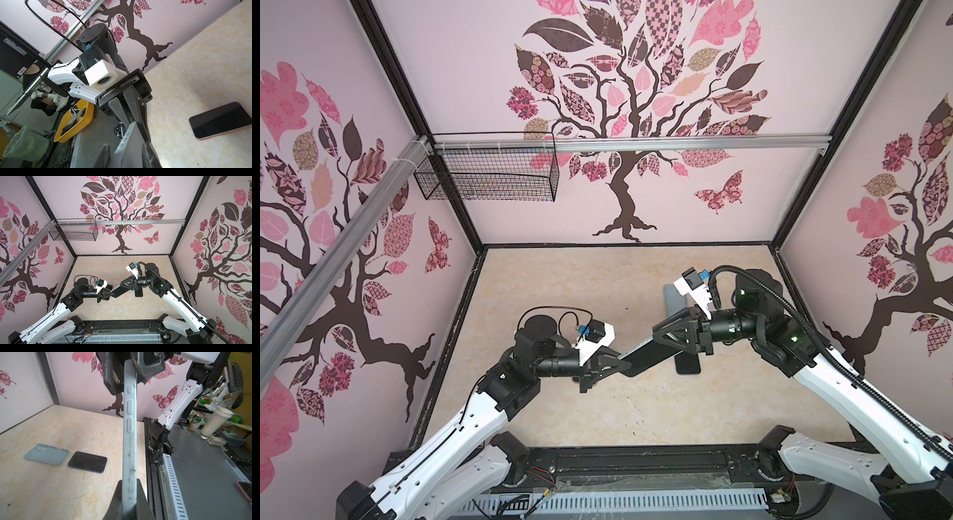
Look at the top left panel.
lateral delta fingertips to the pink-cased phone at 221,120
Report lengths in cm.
28.3 centimetres to the right
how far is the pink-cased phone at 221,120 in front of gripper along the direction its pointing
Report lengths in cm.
20.2 centimetres
